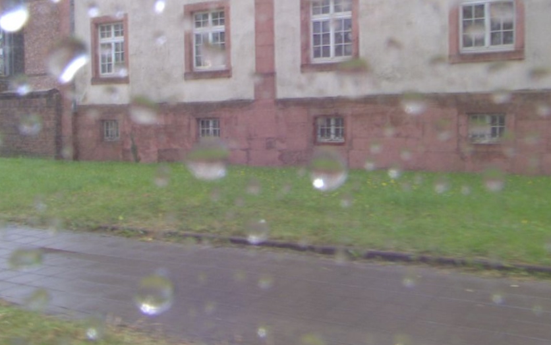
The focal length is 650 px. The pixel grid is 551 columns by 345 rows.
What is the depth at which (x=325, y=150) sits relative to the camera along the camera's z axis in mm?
16187

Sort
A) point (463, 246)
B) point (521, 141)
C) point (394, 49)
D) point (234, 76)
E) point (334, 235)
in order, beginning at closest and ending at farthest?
point (463, 246) < point (334, 235) < point (521, 141) < point (394, 49) < point (234, 76)

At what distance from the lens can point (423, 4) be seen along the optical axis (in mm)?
14698

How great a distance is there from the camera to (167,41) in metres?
18.6

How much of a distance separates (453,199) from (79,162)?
1183cm

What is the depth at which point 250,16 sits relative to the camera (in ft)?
56.0

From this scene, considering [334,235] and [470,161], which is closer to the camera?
[334,235]

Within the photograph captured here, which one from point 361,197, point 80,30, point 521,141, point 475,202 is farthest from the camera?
point 80,30

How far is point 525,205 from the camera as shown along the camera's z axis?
8001mm

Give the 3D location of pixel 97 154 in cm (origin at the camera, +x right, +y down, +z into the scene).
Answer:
(-563, -54, 2031)

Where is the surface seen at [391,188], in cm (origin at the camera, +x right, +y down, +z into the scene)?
(175, 23, 985)

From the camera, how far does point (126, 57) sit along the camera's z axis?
19369 millimetres

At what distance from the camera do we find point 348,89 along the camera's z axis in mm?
15756

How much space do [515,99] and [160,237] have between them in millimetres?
9298

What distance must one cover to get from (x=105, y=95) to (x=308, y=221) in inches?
549

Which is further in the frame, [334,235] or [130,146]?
[130,146]

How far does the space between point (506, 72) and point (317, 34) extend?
4.73 metres

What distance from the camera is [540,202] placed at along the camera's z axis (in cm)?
841

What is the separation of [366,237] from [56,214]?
434 cm

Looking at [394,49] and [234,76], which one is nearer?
[394,49]

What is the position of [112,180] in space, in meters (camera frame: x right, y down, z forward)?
(-3.00, 0.14, 11.83)

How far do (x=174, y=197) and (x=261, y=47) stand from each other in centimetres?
799

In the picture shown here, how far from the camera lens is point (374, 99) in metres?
15.4
